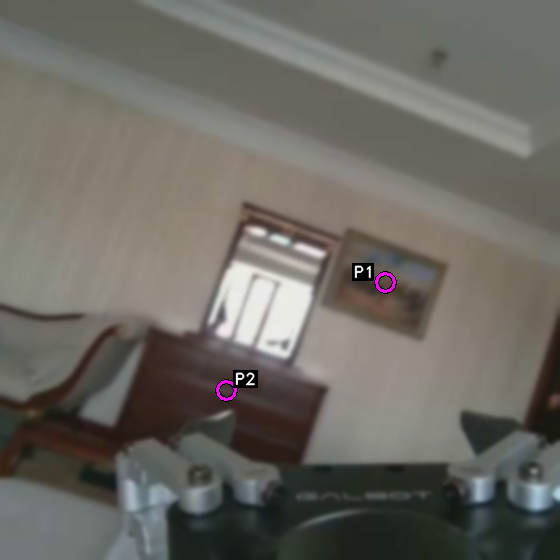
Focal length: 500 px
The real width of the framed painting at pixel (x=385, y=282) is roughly 0.80 m.
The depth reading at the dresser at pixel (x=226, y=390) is 2.95 m.
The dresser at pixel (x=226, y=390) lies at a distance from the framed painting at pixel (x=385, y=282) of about 1.35 m.
